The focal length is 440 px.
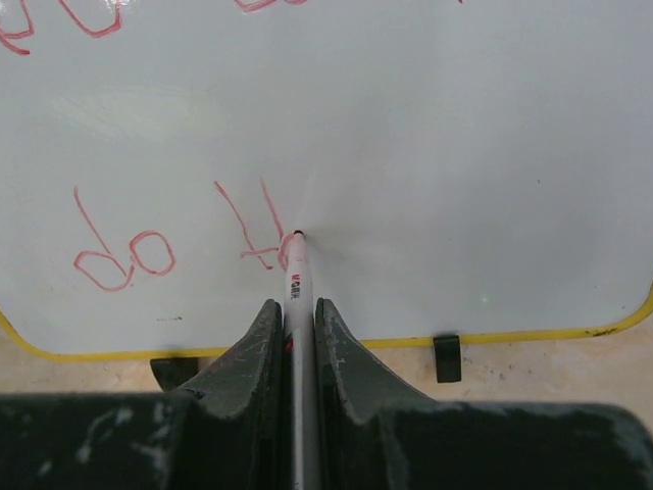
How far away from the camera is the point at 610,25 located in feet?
0.472

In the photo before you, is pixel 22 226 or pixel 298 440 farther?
pixel 22 226

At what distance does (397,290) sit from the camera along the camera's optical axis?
0.713 ft

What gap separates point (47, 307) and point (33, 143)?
105 millimetres

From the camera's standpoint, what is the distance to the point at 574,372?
0.247 meters

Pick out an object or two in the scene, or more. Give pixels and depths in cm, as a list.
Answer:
- marker (296, 281): 15.9 cm

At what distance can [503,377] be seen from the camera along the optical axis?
251 millimetres

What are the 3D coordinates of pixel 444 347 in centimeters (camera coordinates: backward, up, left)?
(-23.1, -5.3, -6.1)

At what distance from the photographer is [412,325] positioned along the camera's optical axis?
0.751 feet

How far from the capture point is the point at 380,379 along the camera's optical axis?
0.084 meters

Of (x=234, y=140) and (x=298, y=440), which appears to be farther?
(x=234, y=140)

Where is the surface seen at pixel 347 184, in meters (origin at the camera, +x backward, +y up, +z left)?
(-0.186, 0.025, -0.009)

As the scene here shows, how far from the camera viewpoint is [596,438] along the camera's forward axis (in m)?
0.033

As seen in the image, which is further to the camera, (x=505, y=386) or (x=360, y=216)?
(x=505, y=386)

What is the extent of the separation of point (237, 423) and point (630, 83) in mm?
176

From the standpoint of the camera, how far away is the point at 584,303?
0.214m

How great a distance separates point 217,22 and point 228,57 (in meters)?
0.012

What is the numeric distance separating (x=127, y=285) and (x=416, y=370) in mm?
169
